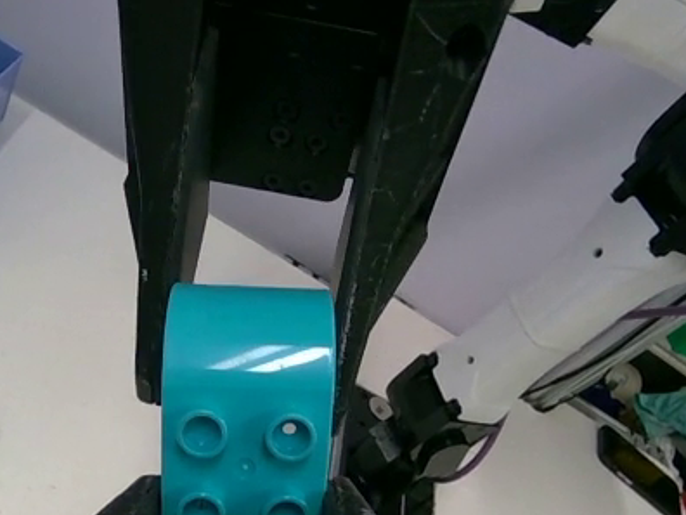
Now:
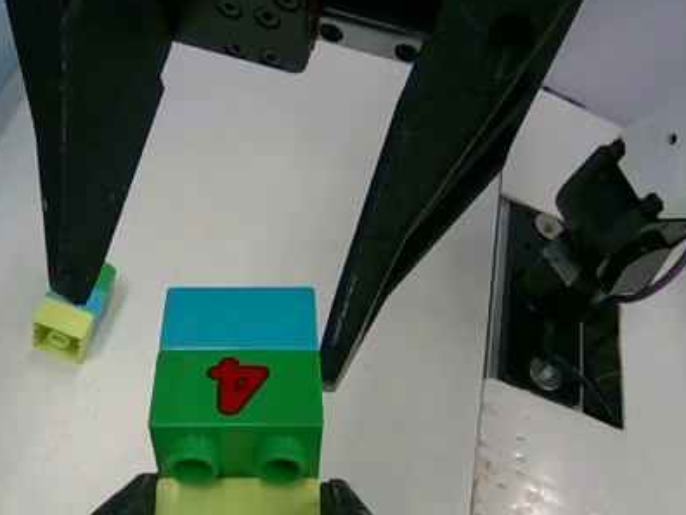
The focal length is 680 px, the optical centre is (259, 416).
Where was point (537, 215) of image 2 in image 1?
[372, 398]
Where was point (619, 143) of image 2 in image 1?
[434, 354]
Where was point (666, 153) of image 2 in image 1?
[465, 369]
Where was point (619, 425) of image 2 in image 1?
out of view
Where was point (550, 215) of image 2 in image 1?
[381, 399]
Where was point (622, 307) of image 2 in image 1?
[437, 486]
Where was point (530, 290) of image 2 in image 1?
[362, 465]
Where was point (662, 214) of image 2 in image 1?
[461, 416]
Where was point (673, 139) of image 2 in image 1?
[470, 360]
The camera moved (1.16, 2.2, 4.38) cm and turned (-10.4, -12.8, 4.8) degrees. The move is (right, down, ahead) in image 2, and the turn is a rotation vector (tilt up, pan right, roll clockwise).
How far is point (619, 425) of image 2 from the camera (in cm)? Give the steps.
Same point in image 1: out of view, so can't triangulate
Estimated depth ≈ 54.2 cm
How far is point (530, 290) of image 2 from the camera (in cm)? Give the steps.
Same point in image 1: (362, 465)
Lens distortion: small
Corrected for the turn = (362, 465) rotated by (10.4, 12.8, -4.8) degrees = (526, 324)
Shift in y = 324 − 290 = 34 px
Pixels from centre = 324 − 416 = -92 px
Depth = (focal length × move down − pixels from centre × move ahead) ÷ shift = (680 × 2.2 − (-92) × 4.38) ÷ 34 = (1496 − (-402.96)) ÷ 34 = 1898.96 ÷ 34 = 55.9 cm
